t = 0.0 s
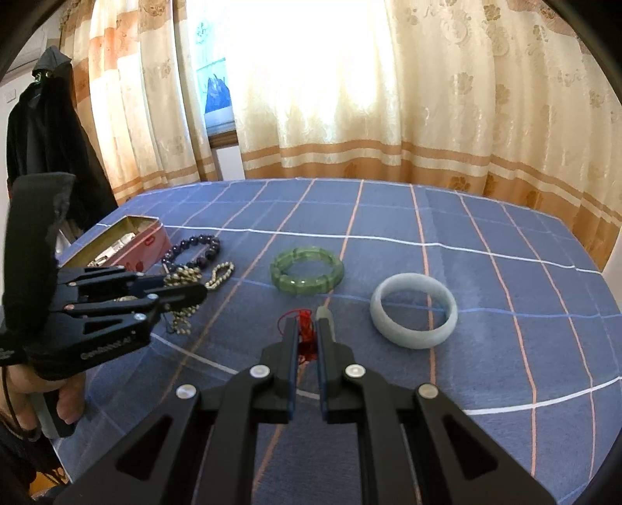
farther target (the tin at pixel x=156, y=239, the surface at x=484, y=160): surface at x=484, y=160
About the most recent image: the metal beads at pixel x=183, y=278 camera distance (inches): 6.7
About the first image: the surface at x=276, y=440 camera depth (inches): 4.4
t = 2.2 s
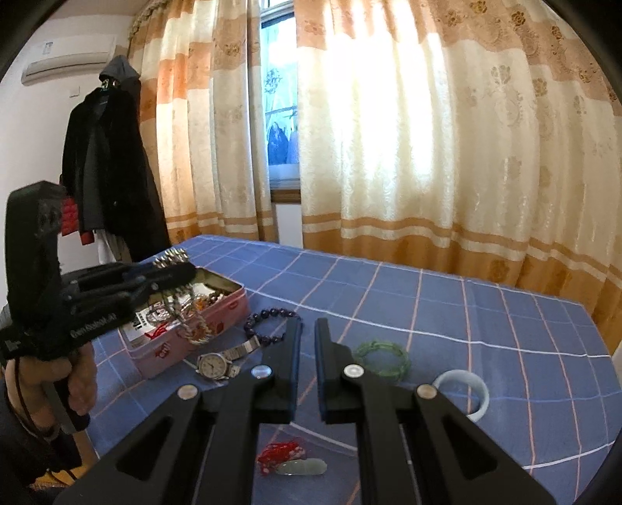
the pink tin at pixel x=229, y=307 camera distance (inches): 13.0
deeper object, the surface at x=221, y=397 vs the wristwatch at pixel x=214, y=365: wristwatch at pixel x=214, y=365
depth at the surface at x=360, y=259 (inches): 20.4
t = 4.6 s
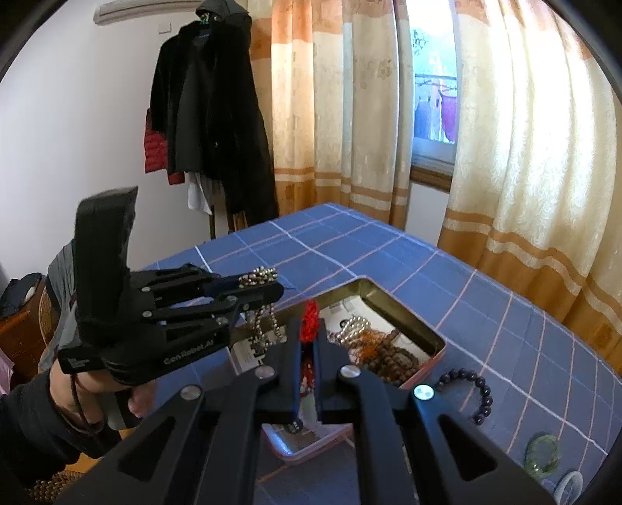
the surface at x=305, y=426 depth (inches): 7.5
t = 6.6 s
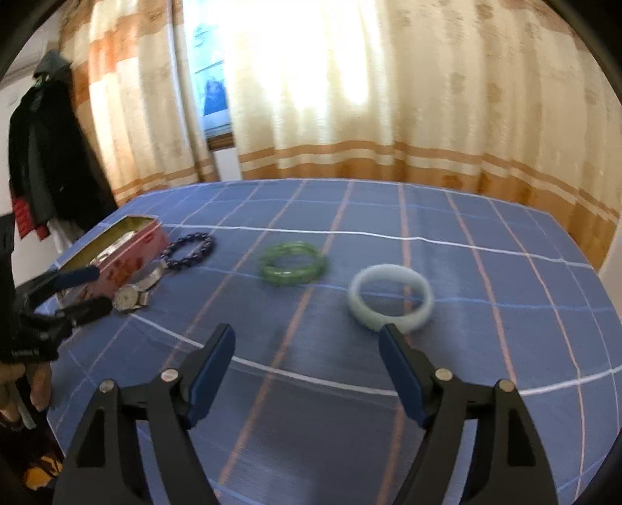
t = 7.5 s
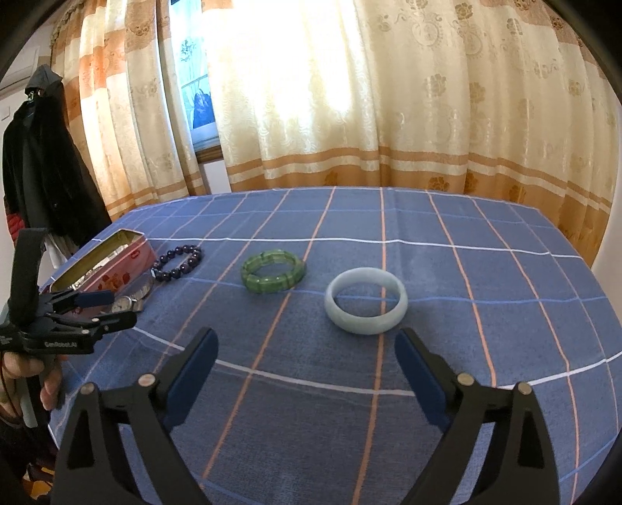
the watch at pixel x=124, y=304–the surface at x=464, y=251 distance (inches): 16.7
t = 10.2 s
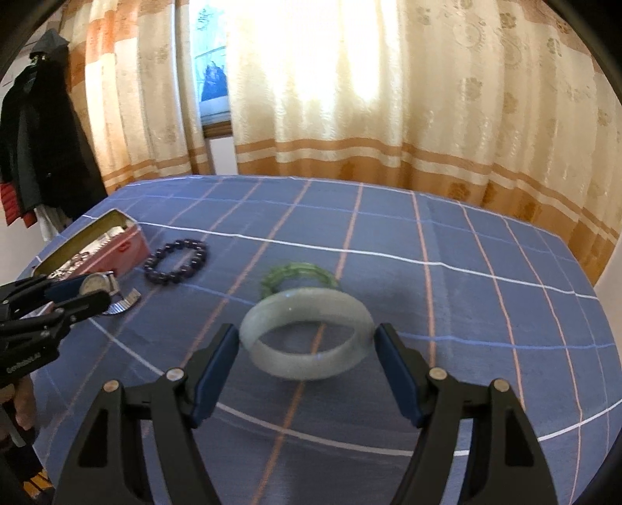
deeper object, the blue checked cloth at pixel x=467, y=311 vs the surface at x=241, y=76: surface at x=241, y=76
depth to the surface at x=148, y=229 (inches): 12.7
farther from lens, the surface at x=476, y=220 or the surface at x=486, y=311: surface at x=476, y=220
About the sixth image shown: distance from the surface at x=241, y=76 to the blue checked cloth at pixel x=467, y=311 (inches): 32.5
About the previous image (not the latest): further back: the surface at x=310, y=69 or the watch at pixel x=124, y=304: surface at x=310, y=69
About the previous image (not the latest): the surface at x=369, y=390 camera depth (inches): 5.5
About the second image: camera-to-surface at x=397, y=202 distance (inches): 28.2
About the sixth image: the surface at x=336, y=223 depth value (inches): 11.7
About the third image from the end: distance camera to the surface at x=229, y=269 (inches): 10.2
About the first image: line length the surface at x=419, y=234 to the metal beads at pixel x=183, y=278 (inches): 10.2
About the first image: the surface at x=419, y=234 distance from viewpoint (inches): 10.5
